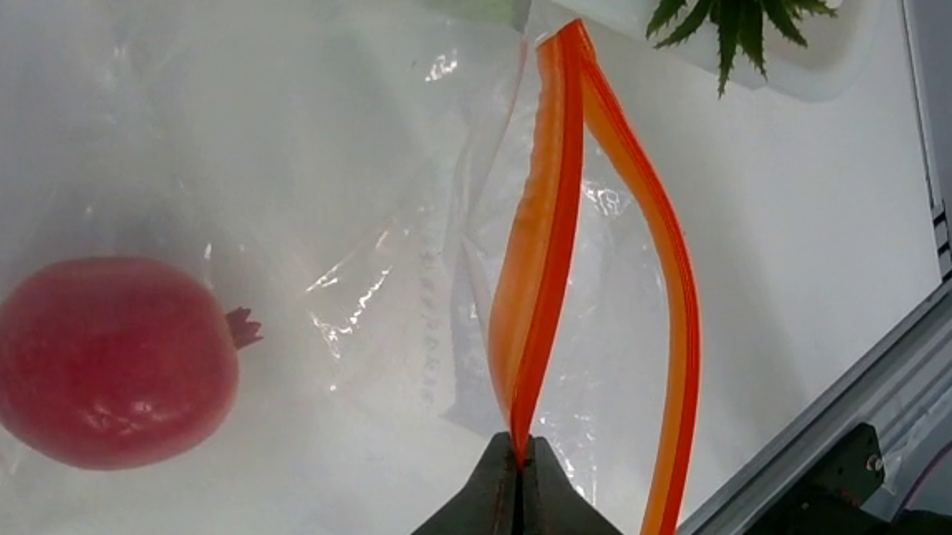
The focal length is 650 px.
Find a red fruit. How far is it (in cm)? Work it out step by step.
Position in the image: (118, 361)
Edges: (128, 258), (128, 467)
Span in the image = 467 - 258 = 209 px
Real span ≈ 7.7 cm
Distance from the camera = focal length * real span / span in the image = 650 * 7.7 / 209 = 23.9 cm
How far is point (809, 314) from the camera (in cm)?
47.9
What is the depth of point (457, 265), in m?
0.330
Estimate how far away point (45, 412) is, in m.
0.213
